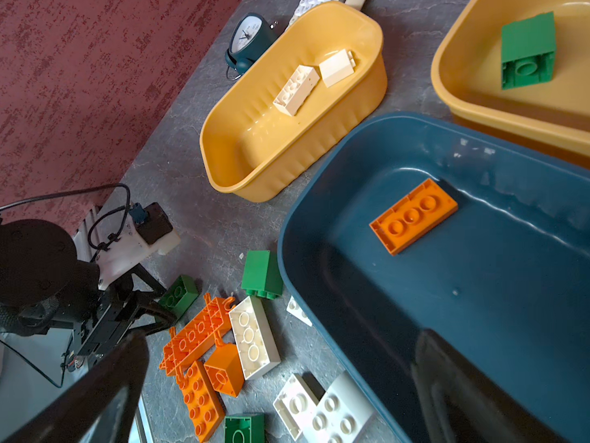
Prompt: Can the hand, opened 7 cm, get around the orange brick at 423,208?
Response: Yes.

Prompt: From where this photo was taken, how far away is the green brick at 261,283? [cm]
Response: Looks like 27.7 cm.

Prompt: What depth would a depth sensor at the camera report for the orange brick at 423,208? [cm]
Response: Roughly 23.4 cm from the viewpoint.

